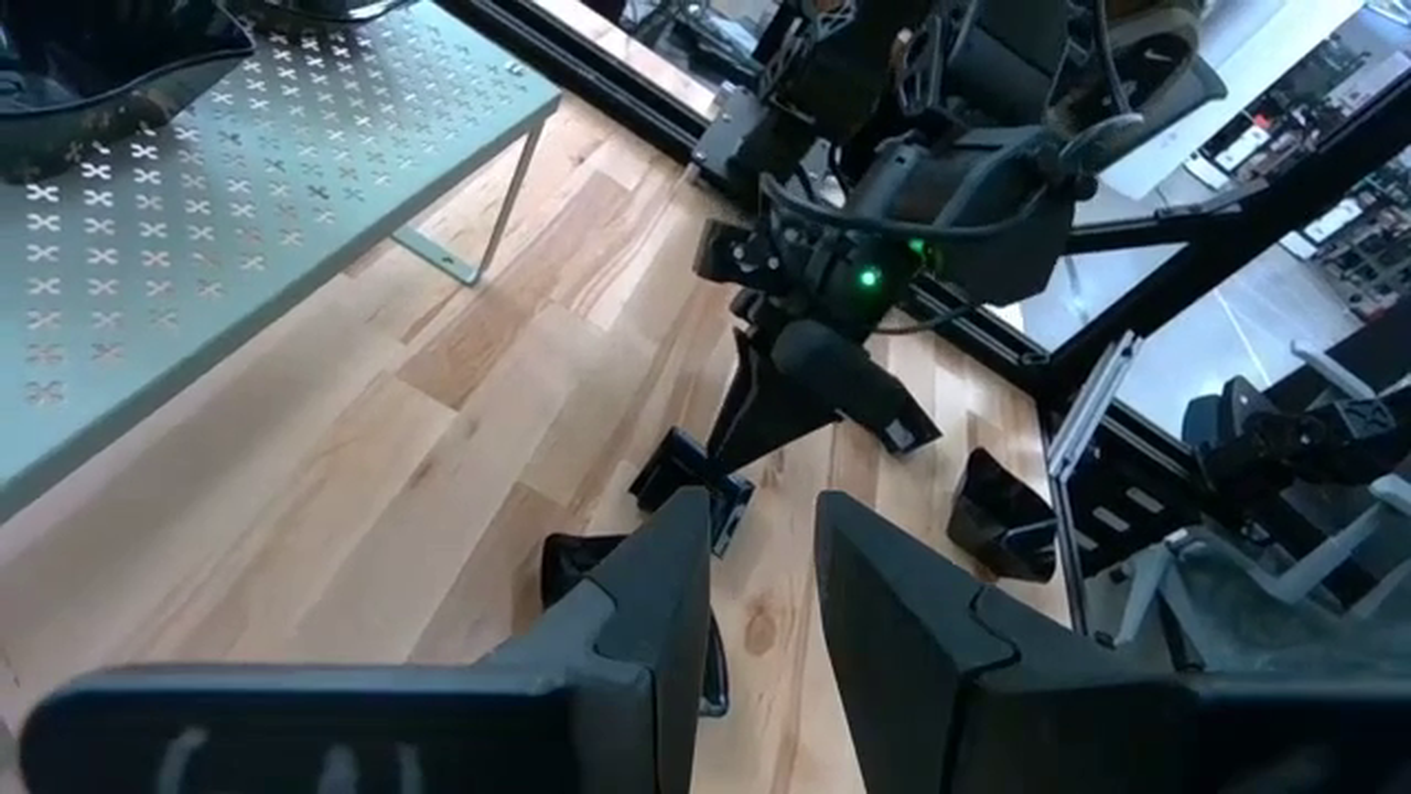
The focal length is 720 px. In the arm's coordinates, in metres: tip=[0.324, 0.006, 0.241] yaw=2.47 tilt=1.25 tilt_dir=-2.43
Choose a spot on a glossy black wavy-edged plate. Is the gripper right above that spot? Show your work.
Glossy black wavy-edged plate: pixel (111, 62)
Going straight down, the gripper lands: below the picture
Error right in the picture ≈ -0.176 m
Error up in the picture ≈ 0.153 m
Picture right, in the arm's axes = (cos(yaw), sin(yaw)) = (cos(2.47), sin(2.47)) = (-0.783, 0.622)
Picture up, in the arm's axes = (-sin(yaw), cos(yaw)) = (-0.622, -0.783)
Move = error right * picture right + error up * picture up = -0.176 * (-0.783, 0.622) + 0.153 * (-0.622, -0.783) = (0.043, -0.229) m
Goal = tip + move = (0.324, 0.006) + (0.043, -0.229) = (0.367, -0.223) m
Length of the move = sqrt(0.043^2 + (-0.229)^2) = 0.233 m
Lined up (within 0.02 m)? 0.233 >= 0.02, so no
